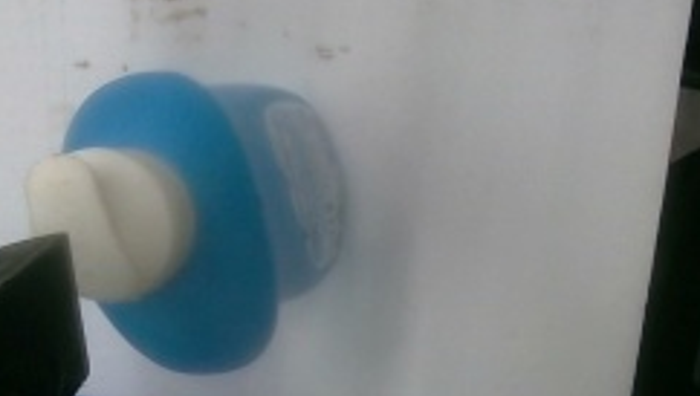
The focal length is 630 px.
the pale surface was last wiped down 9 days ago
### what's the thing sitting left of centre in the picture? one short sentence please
it's a blue bottle with a white cap.

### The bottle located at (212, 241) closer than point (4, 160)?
yes

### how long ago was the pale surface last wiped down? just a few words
9 days ago

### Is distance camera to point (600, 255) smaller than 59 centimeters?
yes

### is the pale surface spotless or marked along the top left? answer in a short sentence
it's marked with a few brownish spots.

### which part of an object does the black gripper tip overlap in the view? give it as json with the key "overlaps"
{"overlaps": "white cap"}

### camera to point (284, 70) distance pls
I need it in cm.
31.0

